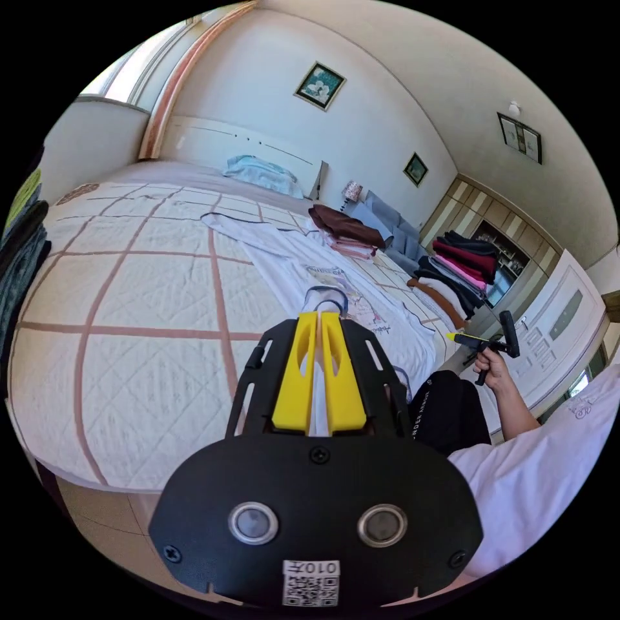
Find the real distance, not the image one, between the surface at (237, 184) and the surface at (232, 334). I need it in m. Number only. 1.319
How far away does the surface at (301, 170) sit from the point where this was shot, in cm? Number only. 169.9
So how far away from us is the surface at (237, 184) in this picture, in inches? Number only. 40.0
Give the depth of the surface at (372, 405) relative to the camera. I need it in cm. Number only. 6.6
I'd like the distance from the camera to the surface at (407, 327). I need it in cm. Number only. 47.1
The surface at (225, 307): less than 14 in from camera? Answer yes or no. yes
